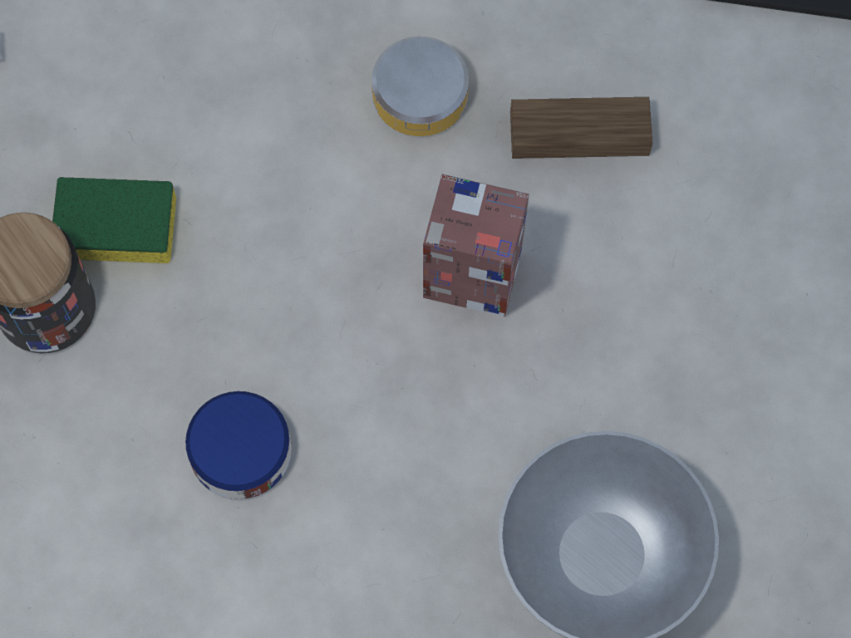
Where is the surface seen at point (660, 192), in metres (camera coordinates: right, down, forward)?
(0.205, -0.111, 1.697)

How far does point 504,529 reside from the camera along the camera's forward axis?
1.537 m

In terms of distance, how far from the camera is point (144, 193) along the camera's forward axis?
1660 millimetres

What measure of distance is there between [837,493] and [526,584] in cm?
27.4

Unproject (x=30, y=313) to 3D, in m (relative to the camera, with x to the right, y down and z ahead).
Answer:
(-0.315, -0.004, 1.549)

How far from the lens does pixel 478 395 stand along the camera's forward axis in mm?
1634

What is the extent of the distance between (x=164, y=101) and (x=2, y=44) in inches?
6.17

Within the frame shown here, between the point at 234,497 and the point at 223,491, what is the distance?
0.016 metres

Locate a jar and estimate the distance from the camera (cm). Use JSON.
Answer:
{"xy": [41, 285], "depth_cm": 153.6}

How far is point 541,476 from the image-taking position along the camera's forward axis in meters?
1.573

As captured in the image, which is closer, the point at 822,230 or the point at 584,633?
the point at 584,633

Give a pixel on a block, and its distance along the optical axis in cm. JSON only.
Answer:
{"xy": [581, 127], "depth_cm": 168.8}

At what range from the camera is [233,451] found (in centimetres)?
158.0

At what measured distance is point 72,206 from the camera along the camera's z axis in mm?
1656

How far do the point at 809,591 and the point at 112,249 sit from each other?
0.645m

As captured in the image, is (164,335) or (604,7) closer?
(164,335)

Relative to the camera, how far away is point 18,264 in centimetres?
154.2

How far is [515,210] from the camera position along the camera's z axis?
1554mm
